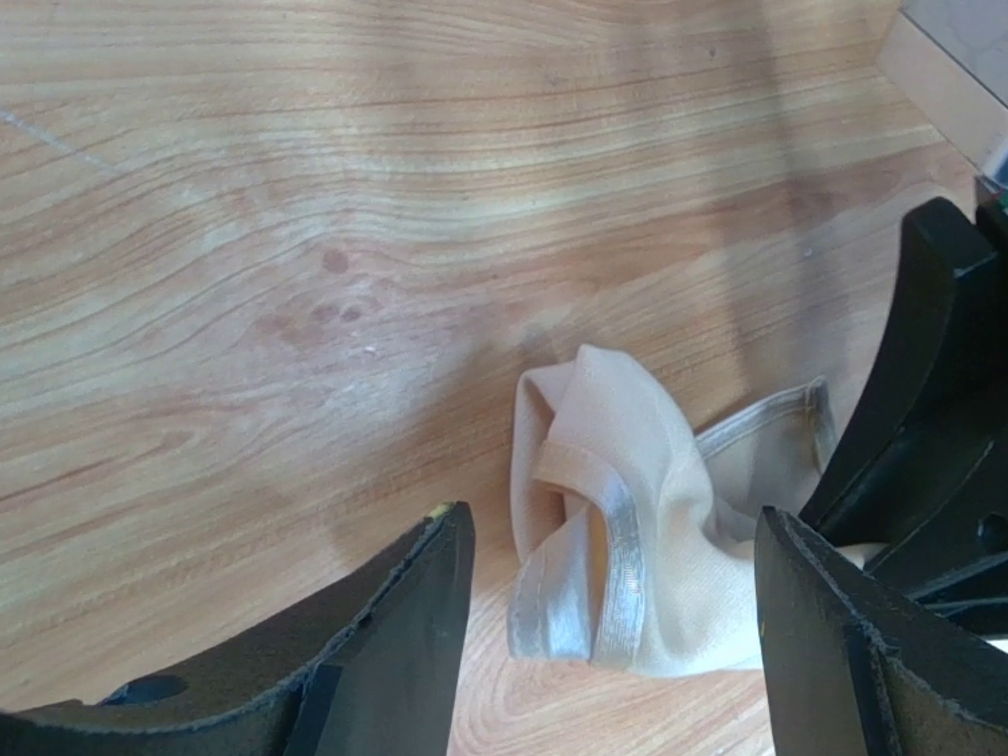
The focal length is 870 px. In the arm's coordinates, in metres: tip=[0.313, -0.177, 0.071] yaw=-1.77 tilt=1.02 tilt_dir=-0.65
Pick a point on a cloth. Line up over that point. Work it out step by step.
Cloth: pixel (638, 496)
Spot straight below the gripper: (455, 501)
Gap right in the image: about 0.023 m
Gap up in the image: about 0.004 m
Image right, in the arm's axes = (cos(yaw), sin(yaw)) = (cos(-1.77), sin(-1.77)) = (-0.198, -0.980)
Image up, in the arm's axes = (-sin(yaw), cos(yaw)) = (0.980, -0.198)
Move = gap right * image right + gap up * image up = 0.023 * (-0.198, -0.980) + 0.004 * (0.980, -0.198) = (-0.001, -0.023) m
Goal = tip + move = (0.313, -0.177) + (-0.001, -0.023) = (0.312, -0.200) m
Distance to move = sqrt((-0.001)^2 + (-0.023)^2) = 0.023 m
Lined up already (within 0.02 m)? 0.023 >= 0.02, so no
